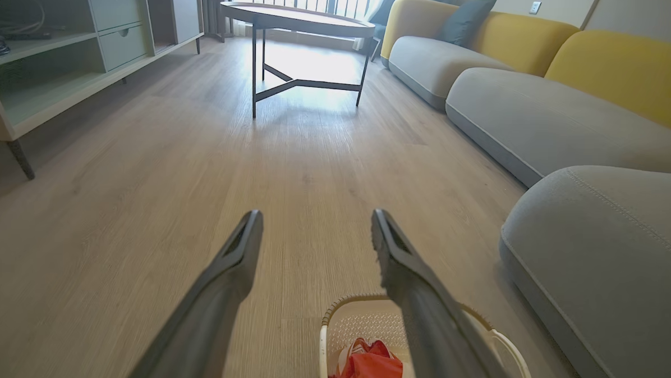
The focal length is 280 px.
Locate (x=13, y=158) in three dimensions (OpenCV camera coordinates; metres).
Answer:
(-1.097, -0.102, 0.847)

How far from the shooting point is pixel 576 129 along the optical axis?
3.138ft

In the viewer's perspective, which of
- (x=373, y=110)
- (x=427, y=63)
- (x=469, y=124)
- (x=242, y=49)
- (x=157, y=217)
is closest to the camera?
(x=157, y=217)

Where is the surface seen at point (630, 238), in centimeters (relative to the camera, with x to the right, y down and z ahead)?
(49.7, 8.3, 45.9)

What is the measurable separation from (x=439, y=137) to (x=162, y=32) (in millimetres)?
1773

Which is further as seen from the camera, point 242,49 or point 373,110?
point 242,49

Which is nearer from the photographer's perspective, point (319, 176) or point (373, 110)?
point (319, 176)

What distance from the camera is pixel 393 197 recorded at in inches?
39.31

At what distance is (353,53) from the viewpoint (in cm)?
311.7

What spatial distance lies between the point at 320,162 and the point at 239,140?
371 millimetres

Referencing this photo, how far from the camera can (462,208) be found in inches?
39.65

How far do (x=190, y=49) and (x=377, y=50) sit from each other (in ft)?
6.245

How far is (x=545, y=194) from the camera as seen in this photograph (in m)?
0.616

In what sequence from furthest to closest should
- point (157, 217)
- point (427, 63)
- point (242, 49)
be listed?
point (242, 49) > point (427, 63) > point (157, 217)

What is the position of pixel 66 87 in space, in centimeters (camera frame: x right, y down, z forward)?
(-96.9, -36.4, 91.5)

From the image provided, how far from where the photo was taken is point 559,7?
1935 millimetres

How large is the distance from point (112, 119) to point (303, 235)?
1054 millimetres

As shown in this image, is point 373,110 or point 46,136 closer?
point 46,136

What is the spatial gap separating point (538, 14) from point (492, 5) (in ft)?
1.155

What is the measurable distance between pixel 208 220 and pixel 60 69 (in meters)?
0.995

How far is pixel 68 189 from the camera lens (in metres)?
0.784

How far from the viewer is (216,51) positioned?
2.348 m

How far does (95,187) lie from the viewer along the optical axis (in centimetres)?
81.1
